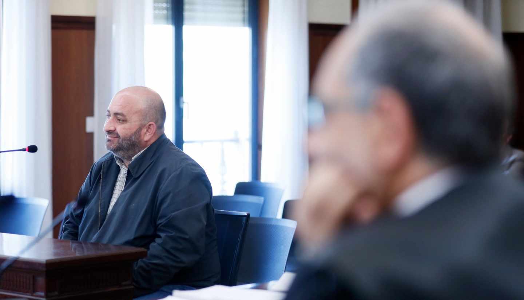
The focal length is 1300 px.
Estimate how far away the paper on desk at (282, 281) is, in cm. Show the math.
Edge pixels: (268, 290), (295, 273)
Physical size ~ 7.8 cm
Size in the image = sqrt((295 - 268)**2 + (290 - 273)**2) = 32 px
Depth = focal length * physical size / size in the image = 1300 * 7.8 / 32 = 316.9 cm
